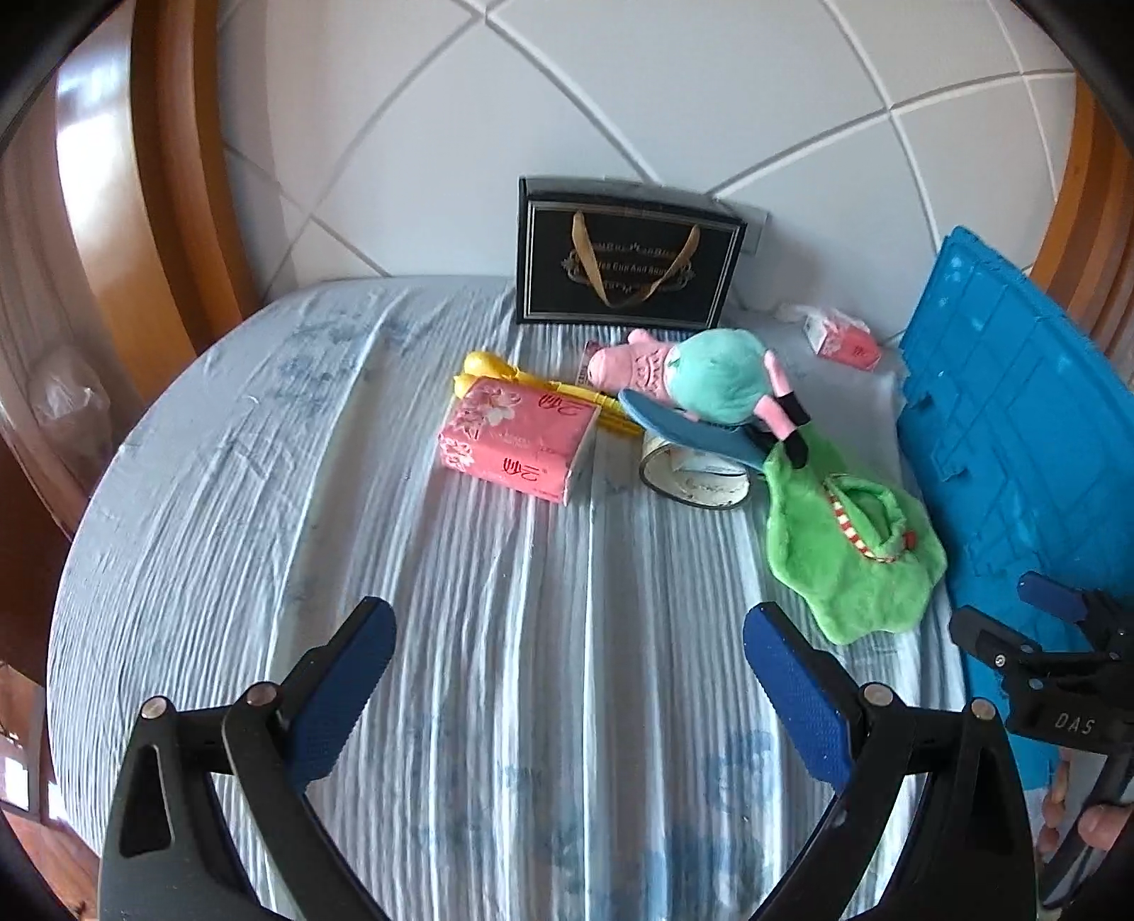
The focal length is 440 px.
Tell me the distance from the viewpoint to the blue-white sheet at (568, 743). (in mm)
Looks like 236mm.

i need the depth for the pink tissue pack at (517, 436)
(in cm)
About 33.3cm from the camera.

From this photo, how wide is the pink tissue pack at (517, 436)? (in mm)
About 113mm, judging by the image.

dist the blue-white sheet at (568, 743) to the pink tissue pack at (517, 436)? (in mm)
Close to 223mm.

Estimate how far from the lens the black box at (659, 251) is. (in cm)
44.6cm or so.

